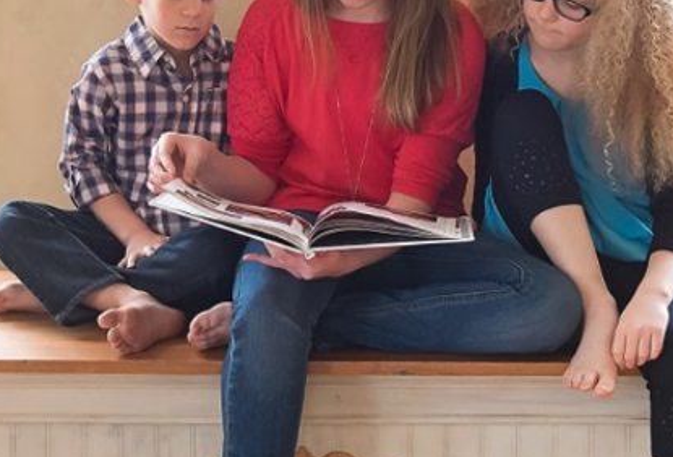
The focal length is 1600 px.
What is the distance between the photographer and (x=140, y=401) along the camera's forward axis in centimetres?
205

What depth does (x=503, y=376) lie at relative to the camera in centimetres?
202

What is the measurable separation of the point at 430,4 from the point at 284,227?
404mm

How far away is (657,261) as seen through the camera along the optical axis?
6.67 feet

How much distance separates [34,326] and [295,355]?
404mm

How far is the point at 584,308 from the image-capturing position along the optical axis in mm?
2023

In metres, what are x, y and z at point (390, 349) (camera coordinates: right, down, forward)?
(0.07, 0.16, 2.06)

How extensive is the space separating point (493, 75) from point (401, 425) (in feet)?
1.64

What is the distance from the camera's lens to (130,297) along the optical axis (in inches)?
82.4

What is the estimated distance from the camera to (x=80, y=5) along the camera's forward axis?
2423 millimetres

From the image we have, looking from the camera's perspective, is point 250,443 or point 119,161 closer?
point 250,443

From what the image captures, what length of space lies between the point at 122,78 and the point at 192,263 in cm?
30

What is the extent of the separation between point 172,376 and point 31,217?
0.98 ft

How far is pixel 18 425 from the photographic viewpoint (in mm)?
2062

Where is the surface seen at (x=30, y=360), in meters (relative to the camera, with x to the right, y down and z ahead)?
(-0.38, 0.17, 2.00)

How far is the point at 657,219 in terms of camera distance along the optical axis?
209 cm

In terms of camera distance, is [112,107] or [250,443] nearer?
[250,443]

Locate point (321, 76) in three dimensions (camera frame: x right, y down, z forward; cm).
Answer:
(-2, -21, 218)

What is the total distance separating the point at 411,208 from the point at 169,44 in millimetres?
431

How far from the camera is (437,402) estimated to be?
2.04m
